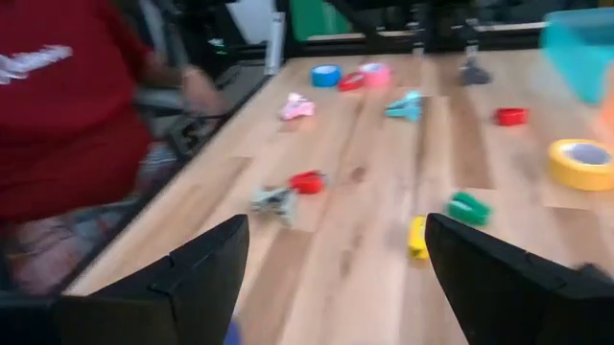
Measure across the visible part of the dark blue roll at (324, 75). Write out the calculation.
Real span ≈ 5.7 cm
Endpoints: (311, 75), (341, 75)
Apparent span = 341 - 311 = 30 px
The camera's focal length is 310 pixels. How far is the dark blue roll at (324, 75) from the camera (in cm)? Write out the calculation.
Depth = focal length × real span / apparent span = 310 × 5.7 / 30 = 58.9 cm
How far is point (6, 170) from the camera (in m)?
0.361
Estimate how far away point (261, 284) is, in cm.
28.4
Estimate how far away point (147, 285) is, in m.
0.061
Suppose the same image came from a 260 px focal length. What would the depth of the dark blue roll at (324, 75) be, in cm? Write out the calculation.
Depth = focal length × real span / apparent span = 260 × 5.7 / 30 = 49.4 cm
